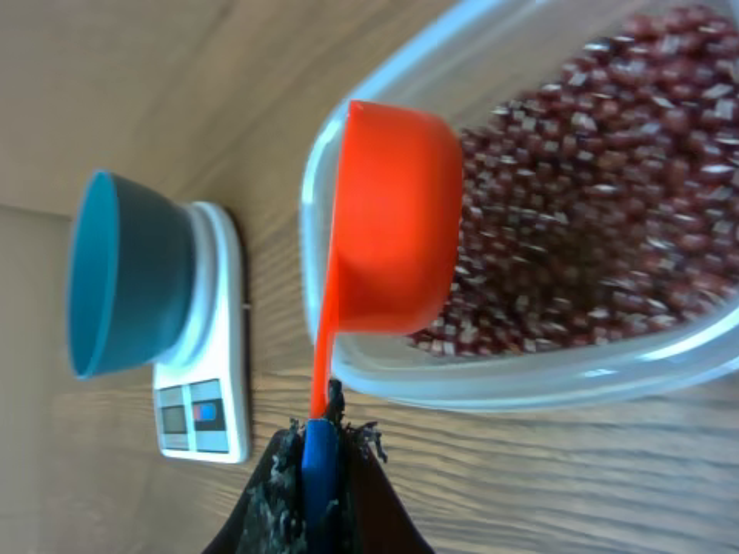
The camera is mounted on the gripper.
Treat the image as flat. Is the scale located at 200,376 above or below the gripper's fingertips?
above

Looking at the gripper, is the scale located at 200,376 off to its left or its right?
left

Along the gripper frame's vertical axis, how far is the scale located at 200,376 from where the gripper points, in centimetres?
down: 16.9 centimetres

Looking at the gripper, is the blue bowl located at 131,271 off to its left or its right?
left

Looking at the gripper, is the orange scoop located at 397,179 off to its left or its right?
right

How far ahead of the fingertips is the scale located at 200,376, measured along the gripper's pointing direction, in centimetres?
25.7 centimetres

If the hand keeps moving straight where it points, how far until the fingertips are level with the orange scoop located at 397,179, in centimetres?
3.7 centimetres

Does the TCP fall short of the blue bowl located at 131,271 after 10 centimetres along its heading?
yes

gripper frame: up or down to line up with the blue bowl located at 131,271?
down

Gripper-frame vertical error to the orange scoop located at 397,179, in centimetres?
up: 4.5 centimetres

